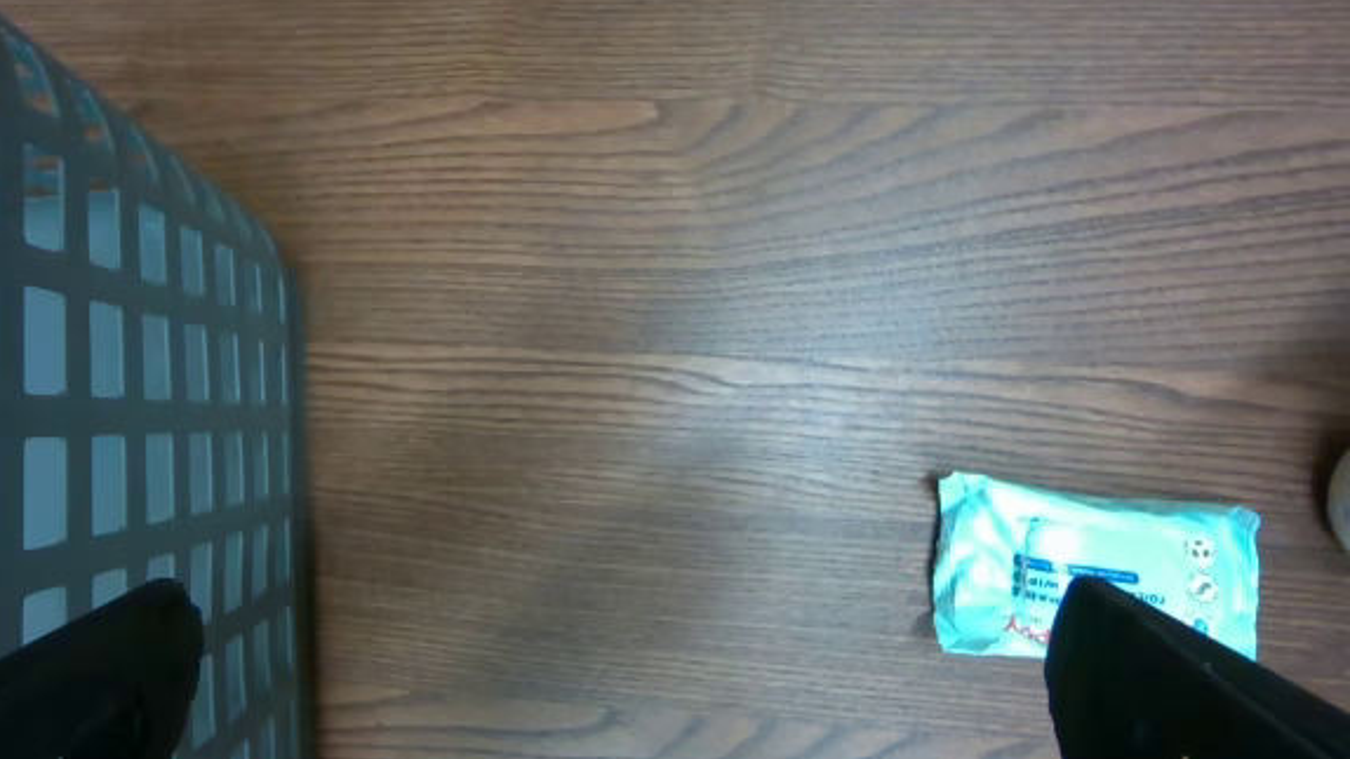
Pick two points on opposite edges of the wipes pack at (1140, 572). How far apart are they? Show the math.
True size ~ 12.7 cm
Endpoints: (936, 562), (1257, 578)
Size in the image = sqrt((1257 - 936)**2 + (578 - 562)**2) = 321 px
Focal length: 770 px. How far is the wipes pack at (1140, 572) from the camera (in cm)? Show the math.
Distance = focal length * true size / size in the image = 770 * 12.7 / 321 = 30.5 cm
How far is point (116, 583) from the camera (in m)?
0.204
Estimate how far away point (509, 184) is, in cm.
37.2
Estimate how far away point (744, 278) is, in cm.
35.8
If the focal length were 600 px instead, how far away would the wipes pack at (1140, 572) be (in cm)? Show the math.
Distance = focal length * true size / size in the image = 600 * 12.7 / 321 = 23.7 cm
